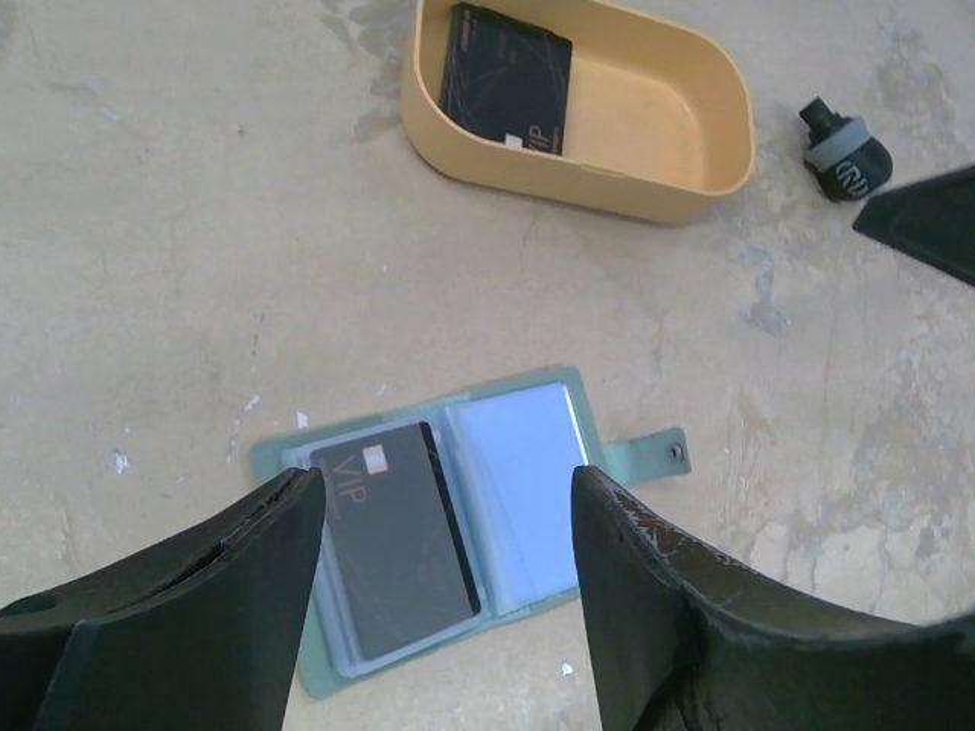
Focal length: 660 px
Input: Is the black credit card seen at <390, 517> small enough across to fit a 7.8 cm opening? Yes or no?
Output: Yes
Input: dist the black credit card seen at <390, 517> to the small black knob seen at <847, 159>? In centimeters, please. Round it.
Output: 35 cm
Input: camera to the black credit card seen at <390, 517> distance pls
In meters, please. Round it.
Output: 0.27 m
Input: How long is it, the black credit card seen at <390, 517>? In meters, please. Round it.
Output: 0.09 m
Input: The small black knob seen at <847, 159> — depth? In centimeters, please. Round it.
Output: 40 cm
